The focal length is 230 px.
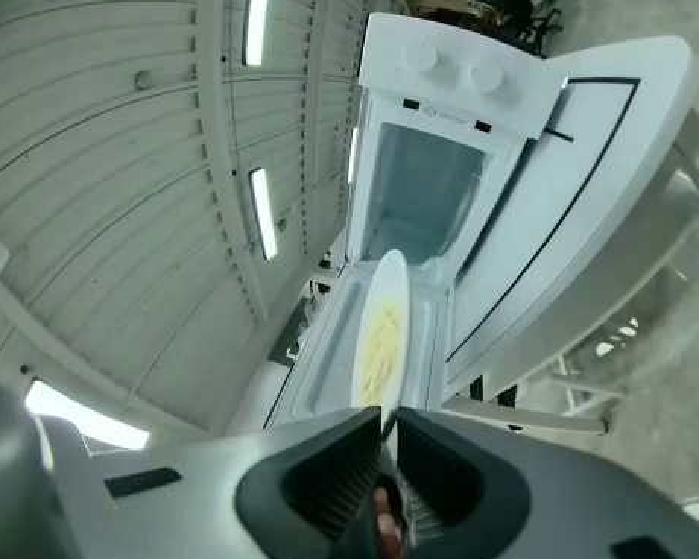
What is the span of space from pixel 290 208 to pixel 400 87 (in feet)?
11.967

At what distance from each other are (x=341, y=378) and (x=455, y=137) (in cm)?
38.4

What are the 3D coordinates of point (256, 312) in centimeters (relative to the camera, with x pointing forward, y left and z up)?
(349.5, 145.6, -49.0)

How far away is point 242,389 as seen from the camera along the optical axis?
339.7 centimetres

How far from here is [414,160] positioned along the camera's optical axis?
520 mm

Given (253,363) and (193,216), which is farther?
(253,363)

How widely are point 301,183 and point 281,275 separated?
158.8cm

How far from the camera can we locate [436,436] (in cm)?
6.8

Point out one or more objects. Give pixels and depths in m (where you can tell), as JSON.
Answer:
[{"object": "plate", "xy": [383, 333]}, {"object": "microwave", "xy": [435, 143], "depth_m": 0.474}]

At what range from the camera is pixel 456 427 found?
7.1 centimetres

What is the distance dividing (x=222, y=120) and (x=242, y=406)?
3.860 m

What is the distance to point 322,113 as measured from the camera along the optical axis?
320.4 centimetres

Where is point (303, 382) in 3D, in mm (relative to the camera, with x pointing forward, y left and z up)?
(329, 73, -153)

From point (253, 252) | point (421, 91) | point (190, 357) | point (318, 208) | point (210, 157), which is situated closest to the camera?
point (421, 91)

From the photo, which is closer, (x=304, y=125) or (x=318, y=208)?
(x=304, y=125)

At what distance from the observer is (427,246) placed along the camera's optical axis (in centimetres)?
57.2

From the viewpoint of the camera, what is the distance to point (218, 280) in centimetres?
256.3

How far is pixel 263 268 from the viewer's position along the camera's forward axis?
132.05 inches
